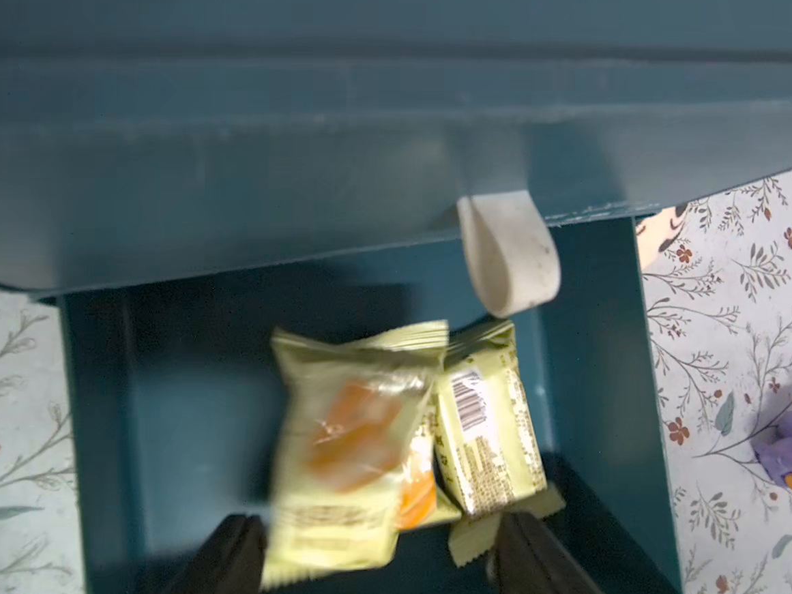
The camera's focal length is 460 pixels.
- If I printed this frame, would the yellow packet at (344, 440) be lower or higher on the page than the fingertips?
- Higher.
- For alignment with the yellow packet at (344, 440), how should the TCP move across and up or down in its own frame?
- Left: 0.016 meters, then down: 0.031 meters.
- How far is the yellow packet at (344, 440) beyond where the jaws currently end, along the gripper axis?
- Around 0.056 meters.
